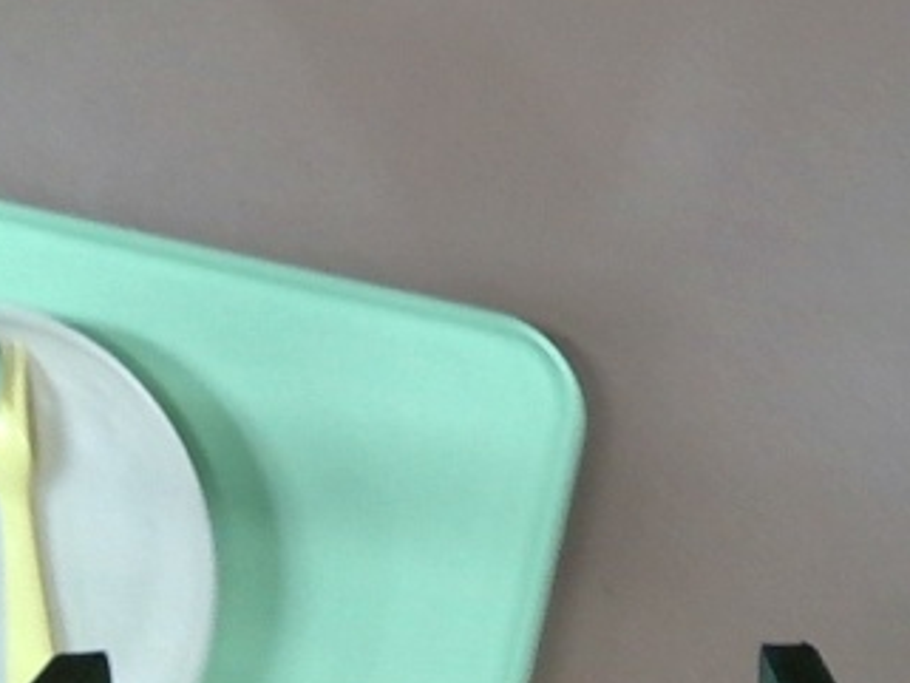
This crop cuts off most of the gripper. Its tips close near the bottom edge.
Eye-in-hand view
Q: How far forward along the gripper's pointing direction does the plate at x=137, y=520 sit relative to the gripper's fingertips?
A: ~245 mm.
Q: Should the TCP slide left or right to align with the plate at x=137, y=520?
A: Left.
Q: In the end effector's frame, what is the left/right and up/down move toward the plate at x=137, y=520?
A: 128 mm to the left, then 63 mm down.
